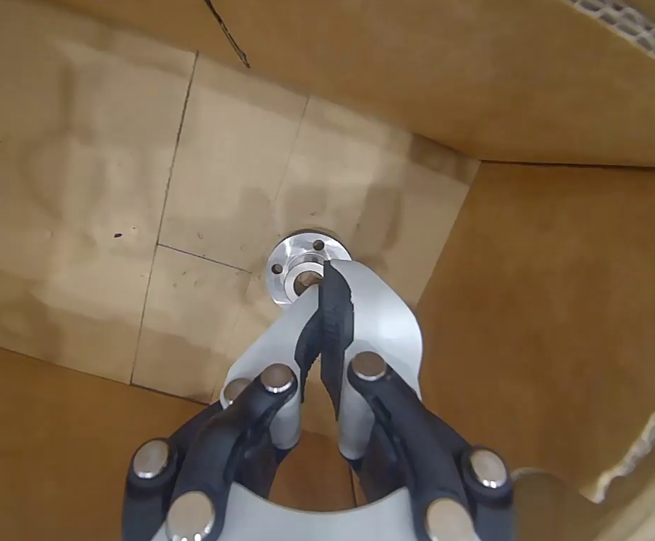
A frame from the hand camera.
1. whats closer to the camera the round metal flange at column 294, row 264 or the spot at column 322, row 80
the spot at column 322, row 80
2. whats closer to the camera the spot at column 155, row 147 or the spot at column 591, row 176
the spot at column 591, row 176
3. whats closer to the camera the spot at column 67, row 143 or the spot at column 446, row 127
the spot at column 446, row 127
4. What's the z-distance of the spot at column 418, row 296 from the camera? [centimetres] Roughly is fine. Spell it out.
twenty-three centimetres
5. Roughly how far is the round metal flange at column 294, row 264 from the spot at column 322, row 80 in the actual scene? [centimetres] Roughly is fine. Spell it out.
ten centimetres
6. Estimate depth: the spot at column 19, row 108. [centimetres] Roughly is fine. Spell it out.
eighteen centimetres
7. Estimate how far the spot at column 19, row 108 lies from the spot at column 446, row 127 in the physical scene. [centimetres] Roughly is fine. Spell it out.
twenty-three centimetres
